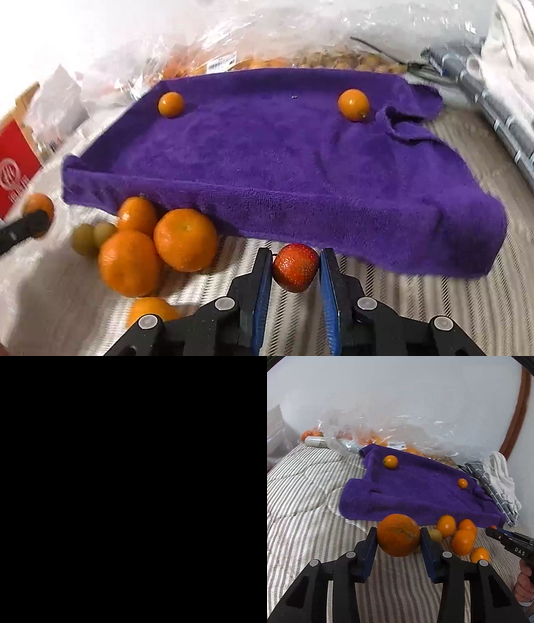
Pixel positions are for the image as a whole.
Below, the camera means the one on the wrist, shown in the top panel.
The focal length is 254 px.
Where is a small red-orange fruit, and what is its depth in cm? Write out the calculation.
Position in the image: (295, 267)
Edges: (284, 289), (305, 245)
Size in pixels = √((305 − 284)² + (289 − 245)²) = 49 px
True size ≈ 2.2 cm
Depth = focal length × true size ÷ size in pixels = 254 × 2.2 ÷ 49 = 11.4 cm
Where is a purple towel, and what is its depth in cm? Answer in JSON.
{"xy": [291, 166], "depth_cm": 20.0}
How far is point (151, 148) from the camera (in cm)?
24.4
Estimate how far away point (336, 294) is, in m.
0.083
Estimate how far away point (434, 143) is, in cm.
15.3
